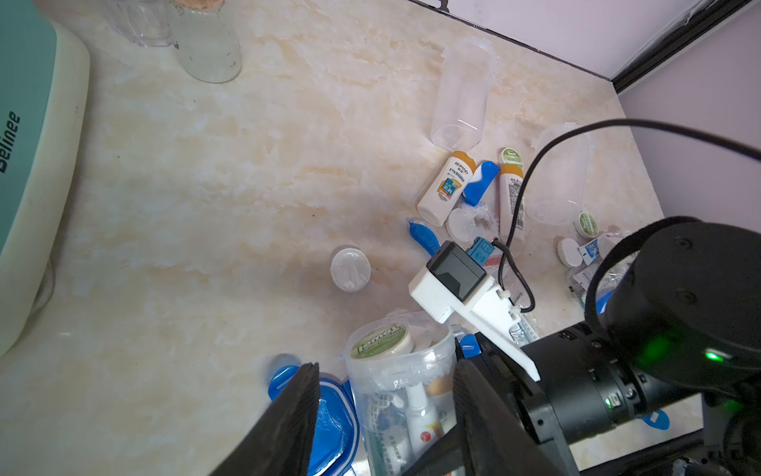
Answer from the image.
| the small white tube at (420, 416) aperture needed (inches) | 0.7 |
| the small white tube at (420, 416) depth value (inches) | 6.2 |
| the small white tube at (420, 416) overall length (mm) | 35 |
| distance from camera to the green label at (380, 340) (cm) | 17.9 |
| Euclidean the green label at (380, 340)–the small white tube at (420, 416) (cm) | 4.7 |
